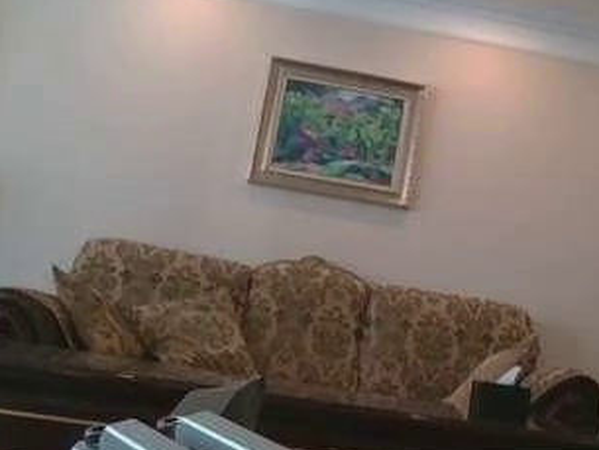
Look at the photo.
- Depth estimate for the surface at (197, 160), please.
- about 364.2 cm
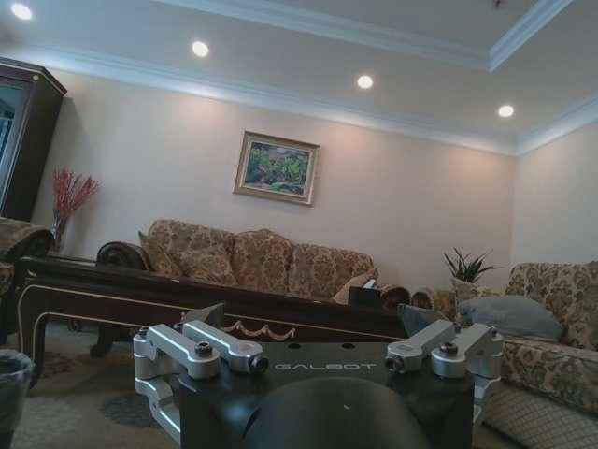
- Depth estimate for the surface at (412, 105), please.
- about 352.1 cm
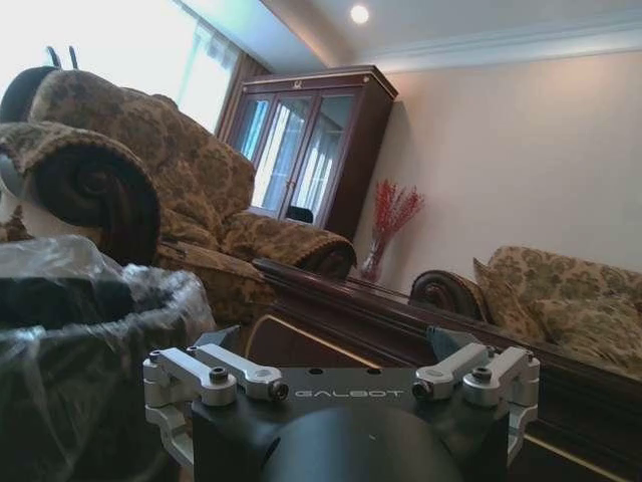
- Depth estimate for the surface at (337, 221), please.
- about 287.2 cm
